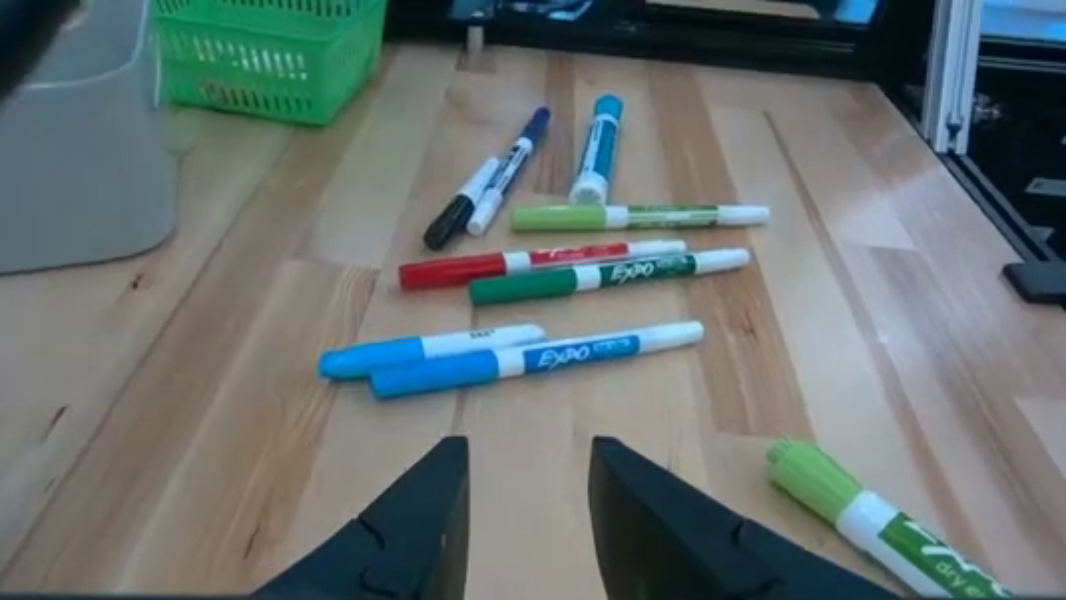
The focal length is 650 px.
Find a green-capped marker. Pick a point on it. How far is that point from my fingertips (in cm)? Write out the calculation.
Where the fingertips would meet: at (535, 470), depth ~ 11.0 cm
Green-capped marker: at (933, 569), depth ~ 18.4 cm
Ahead = object depth - fingertip depth = 18.4 - 11.0 = 7.4 cm
Right of the fingertips ~ 12.2 cm
Down from the fingertips ~ 4.2 cm
Straight-line distance = sqrt(ahead**2 + right**2 + down**2) = sqrt(7.4**2 + 12.2**2 + 4.2**2) = 14.9 cm
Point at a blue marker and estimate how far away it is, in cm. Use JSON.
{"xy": [473, 369], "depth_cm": 24.4}
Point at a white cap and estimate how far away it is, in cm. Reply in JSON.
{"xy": [720, 260], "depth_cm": 30.6}
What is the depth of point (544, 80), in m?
0.47
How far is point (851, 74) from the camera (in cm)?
50.1
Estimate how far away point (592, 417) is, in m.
0.24
